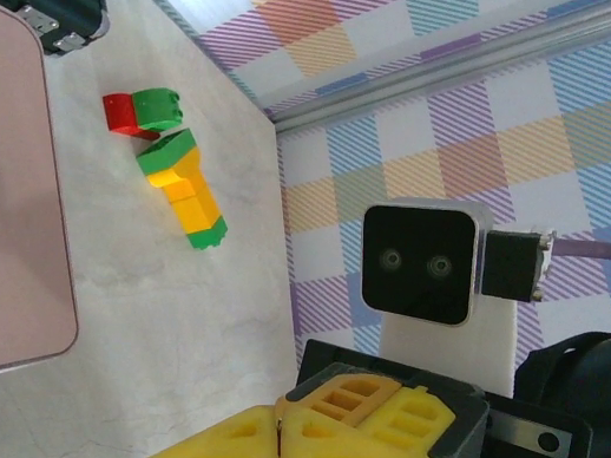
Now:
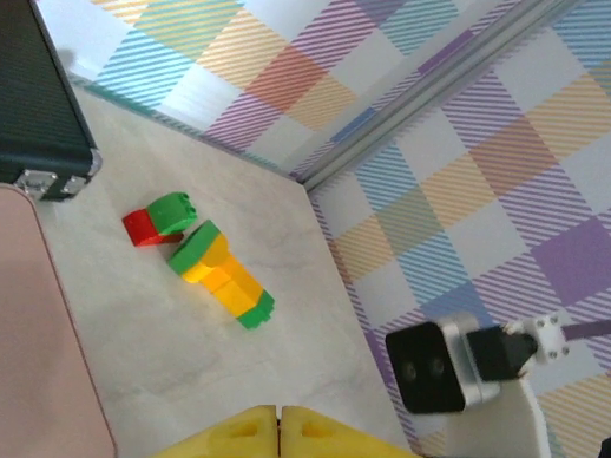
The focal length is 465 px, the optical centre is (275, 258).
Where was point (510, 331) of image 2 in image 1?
moved
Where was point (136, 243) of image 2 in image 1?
[111, 127]
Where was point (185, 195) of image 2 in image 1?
[177, 95]
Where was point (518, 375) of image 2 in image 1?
moved
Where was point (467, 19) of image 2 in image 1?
[482, 23]
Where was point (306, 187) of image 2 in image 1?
[276, 127]
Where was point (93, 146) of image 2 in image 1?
[104, 8]
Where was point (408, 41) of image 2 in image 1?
[423, 23]
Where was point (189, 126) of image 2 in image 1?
[186, 23]
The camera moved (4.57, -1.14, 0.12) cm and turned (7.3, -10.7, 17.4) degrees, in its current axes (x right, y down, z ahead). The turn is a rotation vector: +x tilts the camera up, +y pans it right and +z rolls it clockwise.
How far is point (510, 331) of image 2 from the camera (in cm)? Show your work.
Match in image 1: it moved, so can't triangulate
Estimated depth: about 18.9 cm
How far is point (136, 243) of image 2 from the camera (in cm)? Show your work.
Match in image 1: (111, 127)
Lens distortion: small
With the camera's turn undone = (111, 127) rotated by (-7.3, 10.7, -17.4) degrees = (184, 231)
Disparity in x = 184 - 136 = 48 px
Pixels from centre = 184 - 275 = -91 px
Depth = (focal length * move right - pixels from centre * move ahead) / disparity = (465 * 4.57 - (-91) * 0.12) / 48 = (2125.05 - (-10.92)) / 48 = 2135.97 / 48 = 44.5 cm
